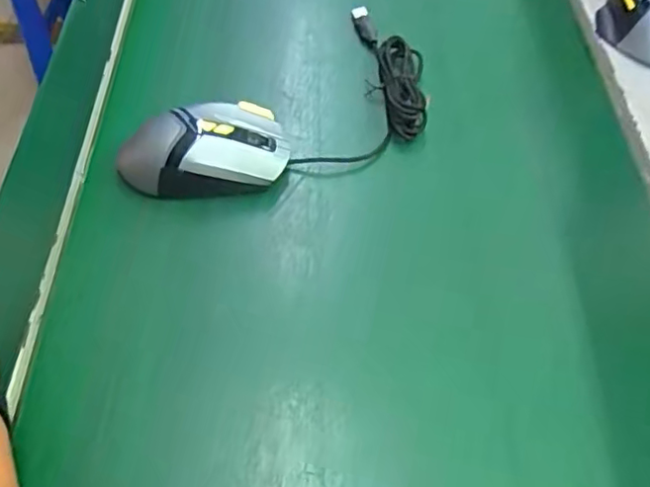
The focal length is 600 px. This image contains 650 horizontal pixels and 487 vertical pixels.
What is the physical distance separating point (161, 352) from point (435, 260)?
9.15 inches

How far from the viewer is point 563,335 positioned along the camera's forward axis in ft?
1.460

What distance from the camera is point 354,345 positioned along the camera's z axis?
46.3 cm

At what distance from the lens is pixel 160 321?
47.8 cm

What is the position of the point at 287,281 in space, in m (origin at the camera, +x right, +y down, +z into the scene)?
(-0.029, 0.029, 0.451)

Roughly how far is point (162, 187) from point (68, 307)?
16.1 cm

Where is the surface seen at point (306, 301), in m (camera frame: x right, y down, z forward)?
(-0.015, 0.045, 0.457)

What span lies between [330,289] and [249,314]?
0.067m

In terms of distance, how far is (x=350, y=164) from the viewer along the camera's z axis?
45.2 cm

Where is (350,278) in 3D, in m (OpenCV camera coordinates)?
(0.019, 0.026, 0.458)

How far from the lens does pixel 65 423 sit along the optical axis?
0.472 meters

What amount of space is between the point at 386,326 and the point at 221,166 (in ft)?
0.580

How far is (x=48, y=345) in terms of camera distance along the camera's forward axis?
0.488 m

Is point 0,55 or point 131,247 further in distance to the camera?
point 0,55

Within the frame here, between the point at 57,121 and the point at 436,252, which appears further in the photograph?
the point at 57,121

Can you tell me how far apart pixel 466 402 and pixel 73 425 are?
31.1 centimetres

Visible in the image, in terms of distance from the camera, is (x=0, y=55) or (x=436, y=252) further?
(x=0, y=55)

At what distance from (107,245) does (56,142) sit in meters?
0.207

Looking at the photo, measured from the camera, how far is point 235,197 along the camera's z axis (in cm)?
43.5

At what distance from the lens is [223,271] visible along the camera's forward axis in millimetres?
461

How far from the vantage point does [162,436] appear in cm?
46.6

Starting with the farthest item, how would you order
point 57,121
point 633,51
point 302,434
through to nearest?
1. point 57,121
2. point 633,51
3. point 302,434

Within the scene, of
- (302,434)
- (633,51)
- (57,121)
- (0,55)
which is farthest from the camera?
(0,55)
